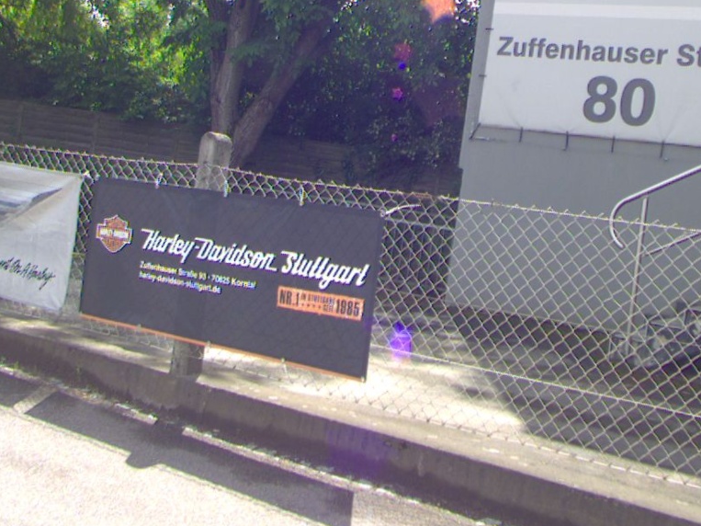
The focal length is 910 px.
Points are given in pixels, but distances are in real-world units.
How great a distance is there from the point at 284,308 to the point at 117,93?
14.5 meters

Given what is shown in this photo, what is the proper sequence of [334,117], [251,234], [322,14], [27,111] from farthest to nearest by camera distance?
1. [334,117]
2. [27,111]
3. [322,14]
4. [251,234]

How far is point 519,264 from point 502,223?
0.47 m

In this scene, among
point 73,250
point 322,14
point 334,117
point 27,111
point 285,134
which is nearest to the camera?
point 73,250

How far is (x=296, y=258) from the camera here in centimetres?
460

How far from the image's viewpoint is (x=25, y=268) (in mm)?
5674

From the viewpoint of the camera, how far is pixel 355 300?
4.42 m

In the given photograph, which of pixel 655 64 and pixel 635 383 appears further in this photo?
pixel 655 64

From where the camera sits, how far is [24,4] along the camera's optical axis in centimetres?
2322

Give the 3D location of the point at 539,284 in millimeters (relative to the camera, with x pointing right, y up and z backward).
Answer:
(1961, -209, -9349)

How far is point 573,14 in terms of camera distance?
9.15 m

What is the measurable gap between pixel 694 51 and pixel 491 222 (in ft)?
8.65

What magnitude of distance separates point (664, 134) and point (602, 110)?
67 centimetres

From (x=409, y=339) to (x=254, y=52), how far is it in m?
9.34

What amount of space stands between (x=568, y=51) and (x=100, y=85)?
13122 millimetres

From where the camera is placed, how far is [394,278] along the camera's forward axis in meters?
4.26

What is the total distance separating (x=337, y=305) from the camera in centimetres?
443

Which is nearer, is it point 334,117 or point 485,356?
point 485,356

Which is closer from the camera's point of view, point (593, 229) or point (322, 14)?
point (593, 229)

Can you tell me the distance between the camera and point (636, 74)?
883 cm

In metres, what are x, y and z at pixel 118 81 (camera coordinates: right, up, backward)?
(-4.51, 3.40, -17.57)

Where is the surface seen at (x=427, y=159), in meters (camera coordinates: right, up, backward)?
(1.42, 1.83, -16.45)

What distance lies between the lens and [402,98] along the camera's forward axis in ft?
56.8
